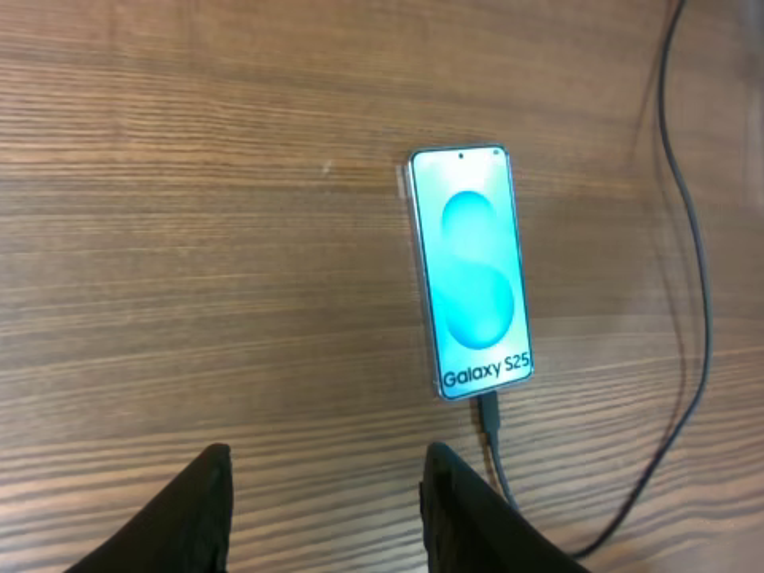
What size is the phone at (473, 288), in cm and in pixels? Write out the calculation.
True span ≈ 14.5 cm
Endpoints: (455, 148), (487, 390)
Span in the image = sqrt((487 - 455)^2 + (390 - 148)^2) = 244 px
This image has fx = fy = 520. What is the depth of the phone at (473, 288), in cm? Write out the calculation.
Distance from the camera = focal length * true span / span in the image = 520 * 14.5 / 244 = 30.9 cm
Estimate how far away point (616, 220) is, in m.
0.363
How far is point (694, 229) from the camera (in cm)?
39.1
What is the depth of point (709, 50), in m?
0.405
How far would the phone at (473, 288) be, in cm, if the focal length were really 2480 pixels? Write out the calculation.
Distance from the camera = focal length * true span / span in the image = 2480 * 14.5 / 244 = 147.4 cm
